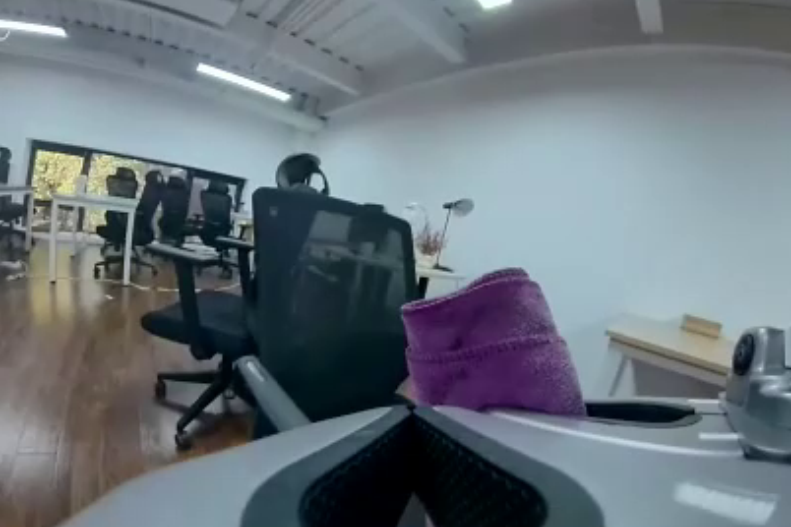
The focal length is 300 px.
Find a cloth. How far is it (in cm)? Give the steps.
Position in the image: (485, 345)
Edge pixels: (409, 372), (559, 337)
Size in the image = √((559 - 409)² + (372 - 337)²) = 154 px
Real size ≈ 7.5 cm
Depth = focal length × real size / size in the image = 300 × 7.5 / 154 = 14.6 cm
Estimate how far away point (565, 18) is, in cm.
180.8
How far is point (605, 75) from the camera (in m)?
1.755
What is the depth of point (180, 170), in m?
3.767
